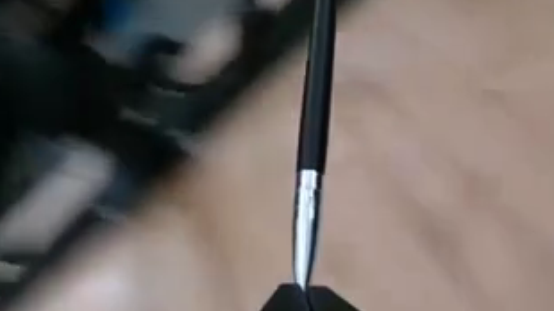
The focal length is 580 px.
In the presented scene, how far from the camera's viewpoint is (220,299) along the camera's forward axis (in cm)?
40.0

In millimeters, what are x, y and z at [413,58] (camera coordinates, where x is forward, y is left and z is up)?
(435, -99, 70)

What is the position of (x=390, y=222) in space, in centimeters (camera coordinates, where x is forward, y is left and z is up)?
(35.0, -6.8, -4.1)

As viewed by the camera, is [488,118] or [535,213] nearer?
[535,213]

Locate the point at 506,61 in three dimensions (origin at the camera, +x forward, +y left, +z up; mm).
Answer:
(376, -144, 58)

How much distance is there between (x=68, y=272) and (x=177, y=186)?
14.9cm

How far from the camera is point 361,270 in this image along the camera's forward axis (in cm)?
34.0

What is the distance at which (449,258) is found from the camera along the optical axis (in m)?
0.31

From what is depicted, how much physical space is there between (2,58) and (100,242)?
1.156 feet

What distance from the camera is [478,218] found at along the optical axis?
1.033 ft

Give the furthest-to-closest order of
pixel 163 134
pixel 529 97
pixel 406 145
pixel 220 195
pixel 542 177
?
pixel 163 134
pixel 220 195
pixel 406 145
pixel 529 97
pixel 542 177

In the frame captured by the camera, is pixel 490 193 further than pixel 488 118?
No

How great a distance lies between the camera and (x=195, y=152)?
1.798ft

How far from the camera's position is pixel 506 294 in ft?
0.91

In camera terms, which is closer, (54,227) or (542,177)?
(542,177)

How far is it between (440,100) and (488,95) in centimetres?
3.3

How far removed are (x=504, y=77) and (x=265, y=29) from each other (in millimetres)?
265

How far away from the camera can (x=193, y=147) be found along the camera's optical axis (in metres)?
0.56

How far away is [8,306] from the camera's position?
0.60 metres

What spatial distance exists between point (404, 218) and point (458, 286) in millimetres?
60

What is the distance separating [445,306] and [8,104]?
228mm

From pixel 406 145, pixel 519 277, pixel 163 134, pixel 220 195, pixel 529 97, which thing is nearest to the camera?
pixel 519 277

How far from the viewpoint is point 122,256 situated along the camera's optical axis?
20.33 inches
